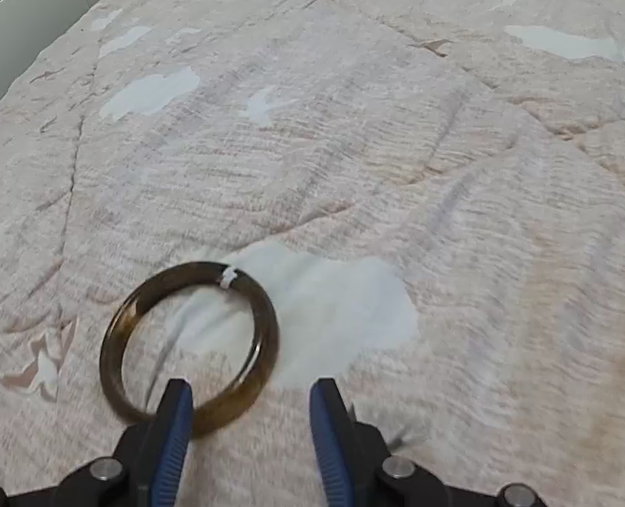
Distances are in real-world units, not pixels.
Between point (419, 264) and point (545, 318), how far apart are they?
53 mm

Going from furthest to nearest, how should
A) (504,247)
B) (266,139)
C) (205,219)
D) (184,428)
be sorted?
(266,139) → (205,219) → (504,247) → (184,428)

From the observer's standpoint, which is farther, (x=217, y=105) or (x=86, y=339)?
(x=217, y=105)

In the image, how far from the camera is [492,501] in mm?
71

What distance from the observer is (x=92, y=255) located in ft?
0.656

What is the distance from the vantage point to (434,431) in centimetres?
11.6

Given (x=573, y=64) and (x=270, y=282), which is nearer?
(x=270, y=282)

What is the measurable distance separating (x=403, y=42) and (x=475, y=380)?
0.270m

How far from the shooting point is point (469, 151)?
0.645 feet

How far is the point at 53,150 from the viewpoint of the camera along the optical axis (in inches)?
11.94

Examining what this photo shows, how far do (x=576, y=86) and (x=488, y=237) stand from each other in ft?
0.557

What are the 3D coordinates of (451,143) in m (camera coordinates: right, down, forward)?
(0.073, -0.057, 0.203)

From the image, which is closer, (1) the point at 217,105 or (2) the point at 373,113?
(2) the point at 373,113

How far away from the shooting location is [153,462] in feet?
0.250

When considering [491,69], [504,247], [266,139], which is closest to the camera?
[504,247]

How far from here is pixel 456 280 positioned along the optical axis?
0.149 metres

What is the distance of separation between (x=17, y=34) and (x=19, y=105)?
0.702 meters

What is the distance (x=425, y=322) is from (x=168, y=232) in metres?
0.130

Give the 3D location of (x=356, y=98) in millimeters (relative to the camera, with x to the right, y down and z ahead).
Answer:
(29, -95, 244)

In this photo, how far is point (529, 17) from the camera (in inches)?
12.36

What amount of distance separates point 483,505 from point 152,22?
2.080 ft

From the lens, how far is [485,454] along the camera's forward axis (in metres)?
0.108

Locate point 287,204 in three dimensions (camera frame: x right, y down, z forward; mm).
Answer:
(-11, -23, 193)
